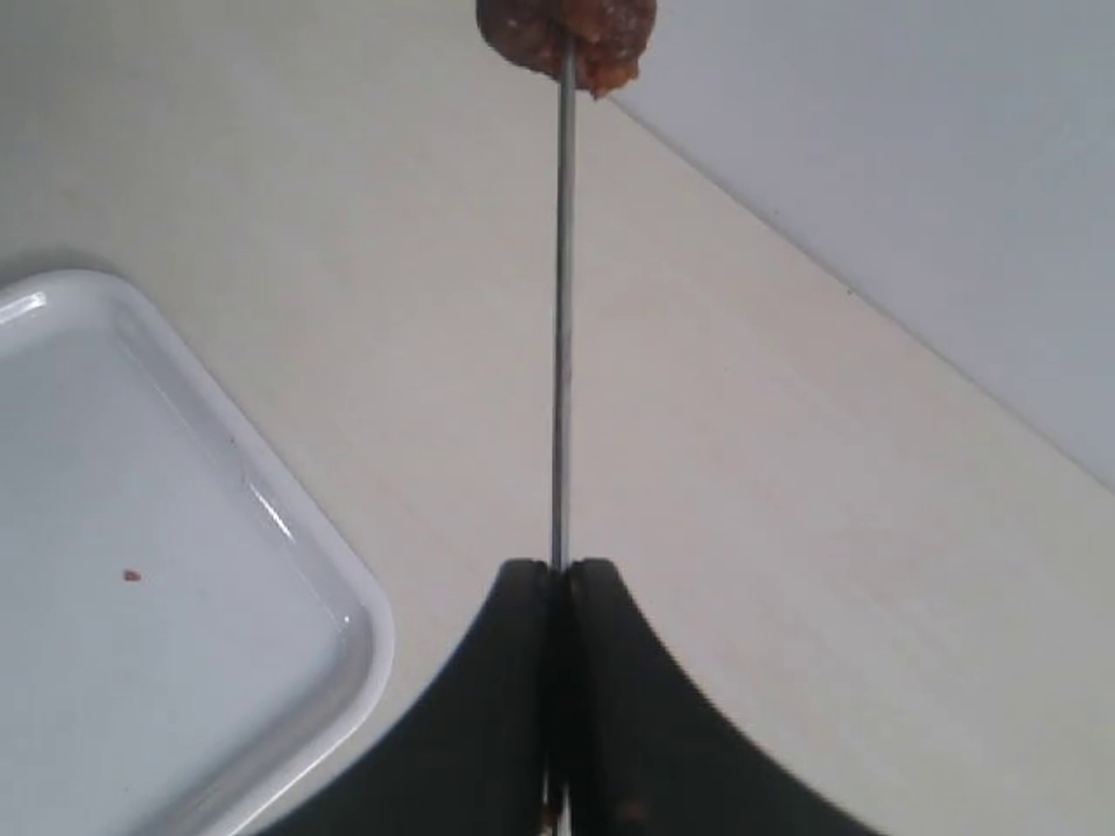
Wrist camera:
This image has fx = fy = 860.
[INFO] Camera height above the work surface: 27.8 cm.
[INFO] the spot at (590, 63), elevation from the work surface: 20.9 cm.
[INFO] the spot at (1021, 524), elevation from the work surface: 0.0 cm.
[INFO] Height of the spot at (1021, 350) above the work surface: 2.9 cm.
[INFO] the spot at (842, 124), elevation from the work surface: 6.3 cm.
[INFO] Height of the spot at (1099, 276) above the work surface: 7.5 cm.
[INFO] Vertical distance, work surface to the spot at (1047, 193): 8.9 cm.
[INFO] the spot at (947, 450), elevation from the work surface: 0.0 cm.
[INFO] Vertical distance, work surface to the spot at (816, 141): 4.9 cm.
